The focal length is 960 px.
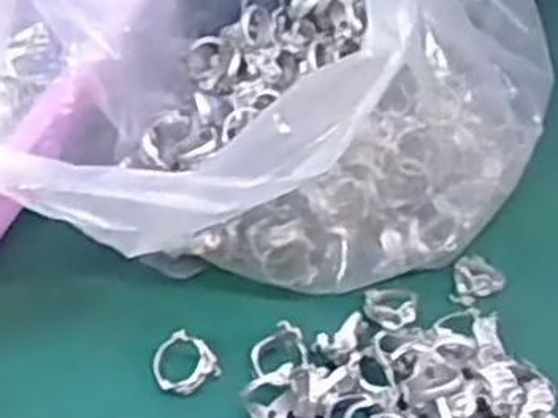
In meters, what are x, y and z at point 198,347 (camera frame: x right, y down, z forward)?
(-0.037, 0.063, 0.432)

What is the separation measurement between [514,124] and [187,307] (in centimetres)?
20.1

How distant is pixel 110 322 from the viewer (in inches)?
17.76

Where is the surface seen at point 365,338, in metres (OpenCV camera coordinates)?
(0.040, 0.061, 0.452)

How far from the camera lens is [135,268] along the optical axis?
0.471 meters

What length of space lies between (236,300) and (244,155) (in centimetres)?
11.3

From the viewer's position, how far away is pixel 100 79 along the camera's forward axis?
0.455 meters

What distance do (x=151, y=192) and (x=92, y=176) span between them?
3.0 cm

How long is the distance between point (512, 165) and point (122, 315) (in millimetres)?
217

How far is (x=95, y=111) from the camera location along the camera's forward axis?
453mm

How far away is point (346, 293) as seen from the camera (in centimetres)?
46.9

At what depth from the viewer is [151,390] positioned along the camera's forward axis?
0.426 metres

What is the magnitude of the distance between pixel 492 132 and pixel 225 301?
16.6cm

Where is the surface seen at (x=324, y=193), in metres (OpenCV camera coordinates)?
(0.021, -0.007, 0.467)

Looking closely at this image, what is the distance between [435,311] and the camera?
476 millimetres

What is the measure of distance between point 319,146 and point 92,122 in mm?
135

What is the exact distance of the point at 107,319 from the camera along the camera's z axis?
452mm

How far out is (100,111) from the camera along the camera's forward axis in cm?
45.6
